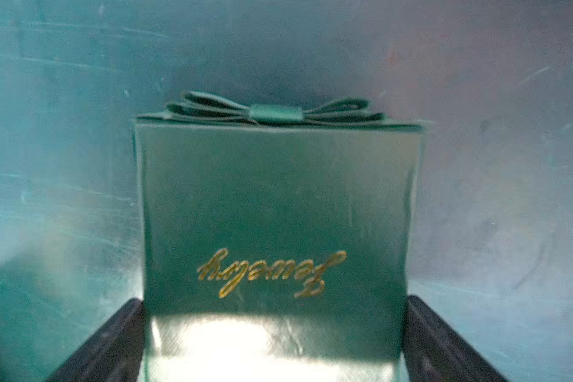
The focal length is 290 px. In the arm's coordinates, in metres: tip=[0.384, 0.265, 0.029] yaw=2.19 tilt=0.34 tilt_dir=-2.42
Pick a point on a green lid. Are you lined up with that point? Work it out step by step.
Green lid: at (273, 222)
Spot straight below the gripper: (266, 324)
Error right in the picture ~ 0.002 m
Error up in the picture ~ 0.035 m
Picture right, in the arm's axes = (cos(yaw), sin(yaw)) = (cos(2.19), sin(2.19)) = (-0.580, 0.814)
Picture up, in the arm's axes = (-sin(yaw), cos(yaw)) = (-0.814, -0.580)
Move = error right * picture right + error up * picture up = 0.002 * (-0.580, 0.814) + 0.035 * (-0.814, -0.580) = (-0.030, -0.019) m
Goal = tip + move = (0.384, 0.265) + (-0.030, -0.019) = (0.354, 0.246) m
Length of the move = sqrt((-0.030)**2 + (-0.019)**2) = 0.036 m
Lined up (within 0.02 m)? 0.036 >= 0.02, so no
